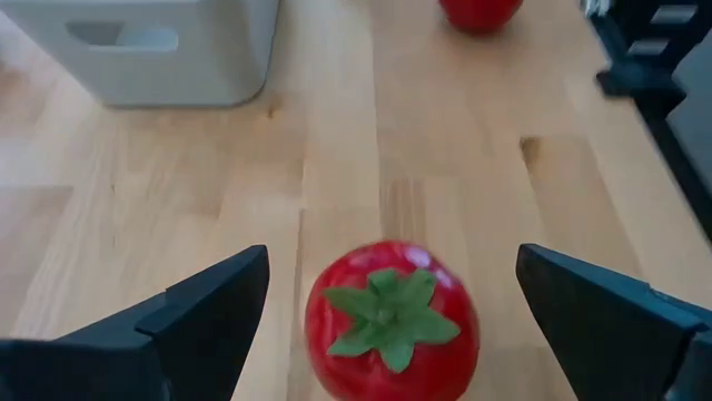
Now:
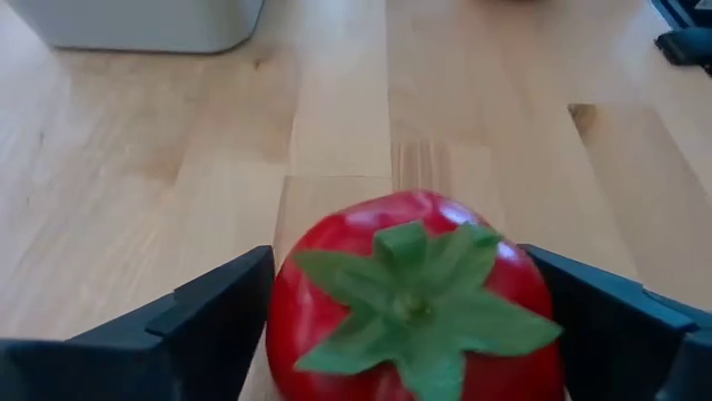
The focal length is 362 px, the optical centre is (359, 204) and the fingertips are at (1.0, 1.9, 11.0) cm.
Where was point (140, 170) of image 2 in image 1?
[191, 210]
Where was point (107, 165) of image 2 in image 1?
[166, 207]
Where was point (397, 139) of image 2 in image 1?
[384, 177]
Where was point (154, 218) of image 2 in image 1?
[207, 248]
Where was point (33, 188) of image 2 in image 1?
[115, 229]
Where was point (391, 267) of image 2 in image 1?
[377, 295]
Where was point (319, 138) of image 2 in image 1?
[324, 177]
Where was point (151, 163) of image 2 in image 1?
[198, 204]
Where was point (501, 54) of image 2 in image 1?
[468, 92]
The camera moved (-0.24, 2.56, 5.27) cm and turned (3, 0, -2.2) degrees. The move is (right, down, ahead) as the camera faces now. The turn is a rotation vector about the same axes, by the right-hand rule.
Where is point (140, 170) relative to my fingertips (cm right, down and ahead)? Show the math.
Match in image 1: (191, 210)
Lens distortion: small
Corrected for the turn = (191, 210) rotated by (-3, 0, 2.2) degrees = (190, 223)
Disparity in y = 223 - 170 = 53 px
Pixels from centre = 223 - 204 = 19 px
Depth = (focal length * move down - pixels from centre * move ahead) / disparity = (362 * 2.56 - 19 * 5.27) / 53 = (926.72 - 100.13) / 53 = 826.59 / 53 = 15.6 cm
Right of the camera = (x - centre x) * depth / focal length = (140 - 359) * 15.6 / 362 = -9.4 cm
Down from the camera = (y - centre y) * depth / focal length = (170 - 204) * 15.6 / 362 = -1.5 cm
From the fingertips = (right, down, depth) - fingertips = (-9.4, -1.5, 15.6) - (1.0, 1.9, 11.0) = (-10.4, -3.4, 4.6) cm
Would the fingertips close on that exact spot? no
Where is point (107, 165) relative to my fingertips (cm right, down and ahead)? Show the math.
Match in image 1: (166, 207)
Lens distortion: small
Corrected for the turn = (166, 207) rotated by (-3, 0, 2.2) degrees = (165, 219)
Disparity in x = 165 - 107 = 58 px
Pixels from centre = 165 - 359 = -194 px
Depth = (focal length * move right - pixels from centre * move ahead) / disparity = (362 * (-0.24) - (-194) * 5.27) / 58 = (-86.88 - (-1022.38)) / 58 = 935.5 / 58 = 16.1 cm
Right of the camera = (x - centre x) * depth / focal length = (107 - 359) * 16.1 / 362 = -11.2 cm
Down from the camera = (y - centre y) * depth / focal length = (165 - 204) * 16.1 / 362 = -1.7 cm
From the fingertips = (right, down, depth) - fingertips = (-11.2, -1.7, 16.1) - (1.0, 1.9, 11.0) = (-12.2, -3.6, 5.1) cm
Would the fingertips close on that exact spot? no
